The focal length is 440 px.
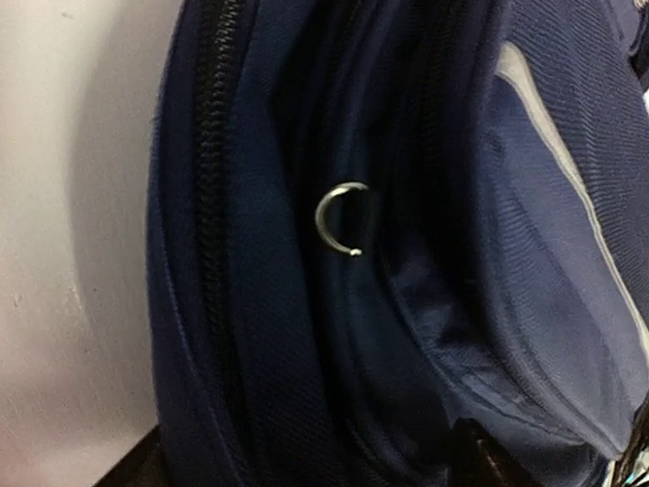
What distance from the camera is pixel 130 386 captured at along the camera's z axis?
96 mm

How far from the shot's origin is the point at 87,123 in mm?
86

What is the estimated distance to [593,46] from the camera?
0.443 ft

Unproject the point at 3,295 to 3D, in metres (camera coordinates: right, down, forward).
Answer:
(-0.070, 0.012, 0.077)

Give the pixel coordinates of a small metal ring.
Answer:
(341, 217)

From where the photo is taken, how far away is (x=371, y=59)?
0.287 feet

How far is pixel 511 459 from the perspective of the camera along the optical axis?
74 millimetres

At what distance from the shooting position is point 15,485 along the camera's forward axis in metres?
0.077

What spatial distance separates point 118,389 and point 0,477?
4.1cm

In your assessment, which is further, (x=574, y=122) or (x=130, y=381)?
(x=574, y=122)

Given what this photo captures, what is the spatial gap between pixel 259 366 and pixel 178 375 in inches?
0.63

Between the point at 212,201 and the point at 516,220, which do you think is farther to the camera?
the point at 516,220

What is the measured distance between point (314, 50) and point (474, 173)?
0.142 feet

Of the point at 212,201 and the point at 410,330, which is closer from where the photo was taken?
the point at 212,201

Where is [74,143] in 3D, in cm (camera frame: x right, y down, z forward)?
(-5.6, -2.2, 8.5)

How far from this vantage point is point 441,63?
0.089m

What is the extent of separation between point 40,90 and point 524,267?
12.5cm

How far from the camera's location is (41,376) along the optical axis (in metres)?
0.083
